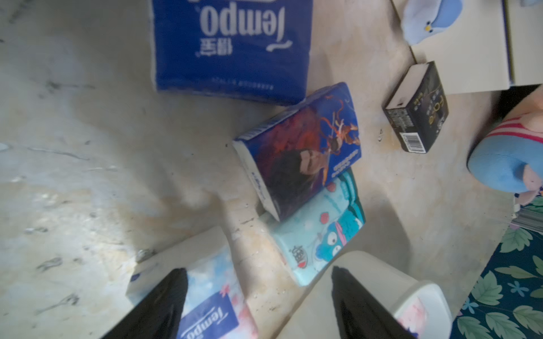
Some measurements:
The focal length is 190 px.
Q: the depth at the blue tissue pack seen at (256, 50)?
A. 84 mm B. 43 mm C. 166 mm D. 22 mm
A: A
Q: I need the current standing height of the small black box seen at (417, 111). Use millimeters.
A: 25 mm
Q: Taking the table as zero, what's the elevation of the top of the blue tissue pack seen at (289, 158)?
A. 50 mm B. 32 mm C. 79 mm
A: B
